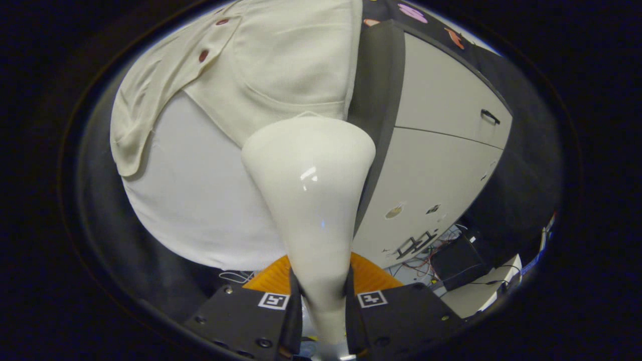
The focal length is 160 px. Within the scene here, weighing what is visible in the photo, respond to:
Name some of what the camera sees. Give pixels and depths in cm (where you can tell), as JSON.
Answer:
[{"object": "cream shirt", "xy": [281, 65]}, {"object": "dark handle", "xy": [491, 116]}, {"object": "grey cabinet", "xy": [441, 165], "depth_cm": 22.5}, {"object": "glossy white garment steamer", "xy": [311, 190]}, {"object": "white board", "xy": [200, 200], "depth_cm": 15.9}, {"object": "black box", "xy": [454, 260]}]

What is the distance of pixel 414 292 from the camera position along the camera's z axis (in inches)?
2.38

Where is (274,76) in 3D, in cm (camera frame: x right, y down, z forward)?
(-4.4, -10.8, 10.5)

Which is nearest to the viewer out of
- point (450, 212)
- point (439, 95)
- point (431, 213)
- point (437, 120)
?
point (439, 95)

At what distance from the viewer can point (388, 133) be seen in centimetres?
16.1

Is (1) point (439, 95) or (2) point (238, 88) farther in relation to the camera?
(1) point (439, 95)

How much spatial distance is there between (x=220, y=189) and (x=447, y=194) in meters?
0.43

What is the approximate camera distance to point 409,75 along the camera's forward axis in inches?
4.38

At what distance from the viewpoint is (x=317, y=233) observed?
0.10m

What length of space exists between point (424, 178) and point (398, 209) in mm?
86

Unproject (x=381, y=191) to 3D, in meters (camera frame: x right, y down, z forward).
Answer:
(0.082, 0.007, 0.230)

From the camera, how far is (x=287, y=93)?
4.71 inches

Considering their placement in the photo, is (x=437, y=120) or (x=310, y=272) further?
(x=437, y=120)

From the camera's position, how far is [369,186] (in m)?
0.22

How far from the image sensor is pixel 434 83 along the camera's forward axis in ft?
0.39

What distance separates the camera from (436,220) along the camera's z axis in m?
0.41

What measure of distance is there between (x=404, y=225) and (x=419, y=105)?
0.31 m

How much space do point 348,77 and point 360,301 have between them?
195 millimetres
